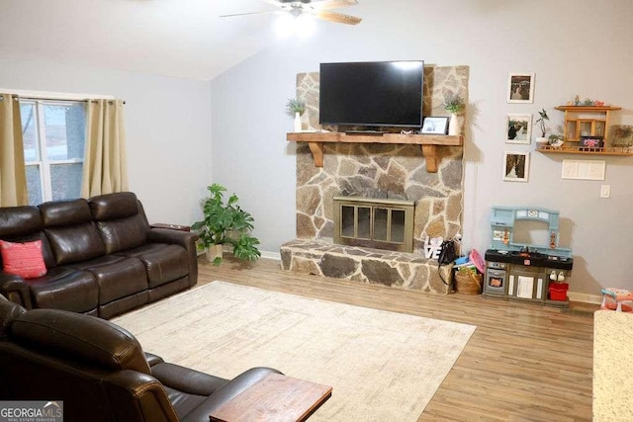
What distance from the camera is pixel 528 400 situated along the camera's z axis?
346cm

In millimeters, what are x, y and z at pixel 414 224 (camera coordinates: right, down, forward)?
(1109, 156, 6133)

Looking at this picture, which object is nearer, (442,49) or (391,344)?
(391,344)

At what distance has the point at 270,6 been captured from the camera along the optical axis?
5539mm

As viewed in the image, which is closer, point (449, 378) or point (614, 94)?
point (449, 378)

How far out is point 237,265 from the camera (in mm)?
6645

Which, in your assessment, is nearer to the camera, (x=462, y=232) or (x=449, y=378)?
(x=449, y=378)

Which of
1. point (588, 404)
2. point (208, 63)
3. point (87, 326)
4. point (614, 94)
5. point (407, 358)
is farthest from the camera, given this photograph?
point (208, 63)

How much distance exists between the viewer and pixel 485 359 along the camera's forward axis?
13.4ft

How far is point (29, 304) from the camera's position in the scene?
13.5 ft

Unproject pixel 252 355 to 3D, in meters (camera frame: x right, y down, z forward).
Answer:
(-0.48, 1.09, 4.11)

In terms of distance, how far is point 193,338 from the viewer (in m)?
4.41

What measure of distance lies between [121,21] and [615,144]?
4.75 meters

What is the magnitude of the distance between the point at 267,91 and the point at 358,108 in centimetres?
133

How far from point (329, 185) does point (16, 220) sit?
3.36 meters

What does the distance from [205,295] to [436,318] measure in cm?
227

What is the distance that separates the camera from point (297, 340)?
439cm

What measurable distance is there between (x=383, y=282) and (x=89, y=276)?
2.95m

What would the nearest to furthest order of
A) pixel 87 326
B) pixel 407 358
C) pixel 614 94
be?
1. pixel 87 326
2. pixel 407 358
3. pixel 614 94

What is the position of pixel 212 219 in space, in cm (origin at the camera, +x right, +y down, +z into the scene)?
(-126, 11, 660)

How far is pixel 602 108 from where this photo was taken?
504cm

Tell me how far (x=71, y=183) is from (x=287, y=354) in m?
3.09

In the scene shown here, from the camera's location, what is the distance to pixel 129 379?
1808 mm
